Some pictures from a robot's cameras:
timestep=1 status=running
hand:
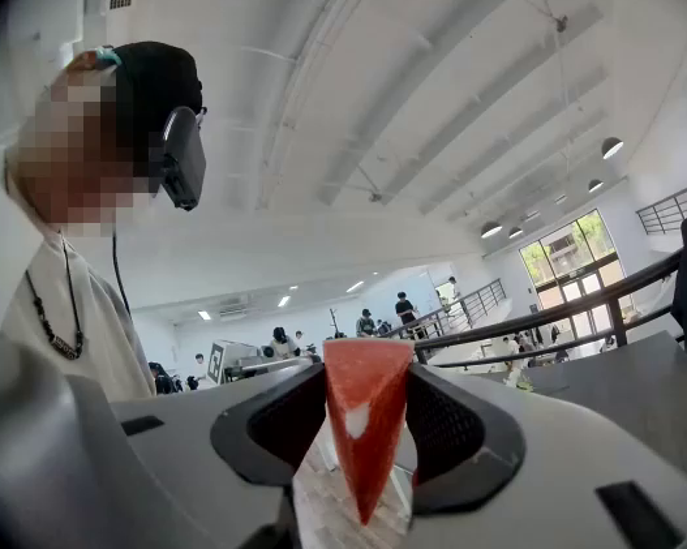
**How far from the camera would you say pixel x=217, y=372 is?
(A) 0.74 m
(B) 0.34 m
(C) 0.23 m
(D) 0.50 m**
C

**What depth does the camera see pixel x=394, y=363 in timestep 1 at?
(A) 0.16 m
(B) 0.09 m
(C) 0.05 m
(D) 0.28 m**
B

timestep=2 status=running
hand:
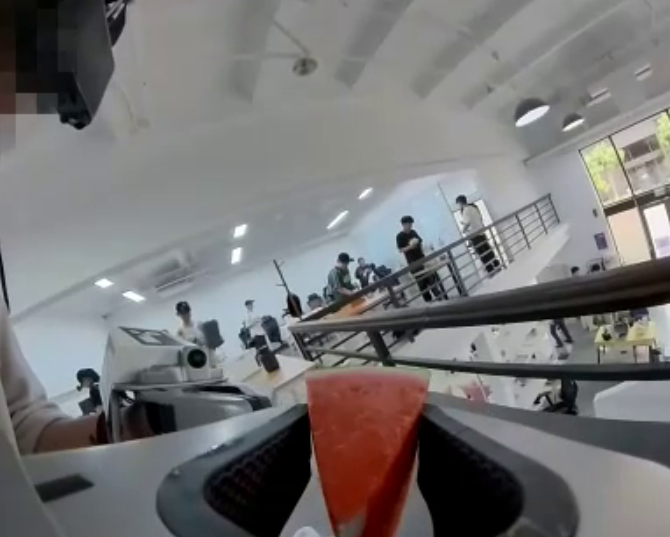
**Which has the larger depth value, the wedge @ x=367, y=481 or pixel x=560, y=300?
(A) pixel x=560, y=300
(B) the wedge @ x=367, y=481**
A

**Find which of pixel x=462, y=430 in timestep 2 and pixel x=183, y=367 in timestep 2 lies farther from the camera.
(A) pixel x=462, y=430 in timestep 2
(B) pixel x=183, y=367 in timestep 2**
B

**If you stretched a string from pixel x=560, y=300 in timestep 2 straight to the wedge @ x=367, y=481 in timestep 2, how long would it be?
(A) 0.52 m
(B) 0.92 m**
A

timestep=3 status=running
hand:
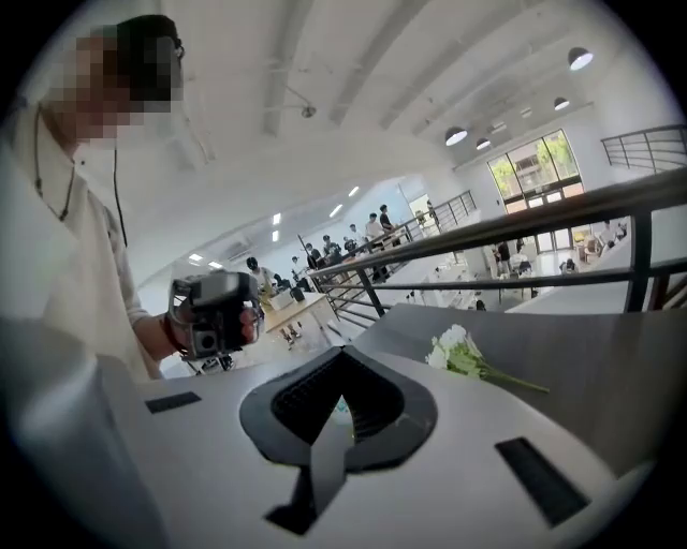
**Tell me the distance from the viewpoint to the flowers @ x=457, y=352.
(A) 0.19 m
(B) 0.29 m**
B

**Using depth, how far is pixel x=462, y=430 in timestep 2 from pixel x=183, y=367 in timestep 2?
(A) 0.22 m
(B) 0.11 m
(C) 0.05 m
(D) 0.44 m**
A

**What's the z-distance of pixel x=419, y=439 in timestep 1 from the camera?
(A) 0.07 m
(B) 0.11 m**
A

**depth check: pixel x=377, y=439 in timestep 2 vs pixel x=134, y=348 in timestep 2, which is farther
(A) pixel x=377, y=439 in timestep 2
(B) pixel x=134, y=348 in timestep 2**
B

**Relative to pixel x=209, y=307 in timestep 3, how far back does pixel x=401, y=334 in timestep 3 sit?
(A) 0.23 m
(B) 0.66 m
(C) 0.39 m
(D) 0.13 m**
C

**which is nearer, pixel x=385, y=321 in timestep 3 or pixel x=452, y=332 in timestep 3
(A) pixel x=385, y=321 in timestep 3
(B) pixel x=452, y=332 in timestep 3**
B

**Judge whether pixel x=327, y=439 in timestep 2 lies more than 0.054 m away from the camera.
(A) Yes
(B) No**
A

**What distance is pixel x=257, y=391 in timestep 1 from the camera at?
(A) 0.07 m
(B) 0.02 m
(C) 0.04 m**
A

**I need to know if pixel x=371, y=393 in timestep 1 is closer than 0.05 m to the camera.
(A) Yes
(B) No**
B

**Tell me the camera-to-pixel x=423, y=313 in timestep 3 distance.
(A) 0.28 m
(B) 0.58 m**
B

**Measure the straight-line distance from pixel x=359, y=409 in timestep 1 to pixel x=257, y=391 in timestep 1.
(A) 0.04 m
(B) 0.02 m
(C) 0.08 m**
A

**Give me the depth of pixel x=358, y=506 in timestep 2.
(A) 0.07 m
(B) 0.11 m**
A

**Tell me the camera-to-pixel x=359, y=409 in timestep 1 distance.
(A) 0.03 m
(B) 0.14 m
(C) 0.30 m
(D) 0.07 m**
D

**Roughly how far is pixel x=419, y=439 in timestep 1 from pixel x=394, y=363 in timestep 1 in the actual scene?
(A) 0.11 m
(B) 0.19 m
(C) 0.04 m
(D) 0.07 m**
C

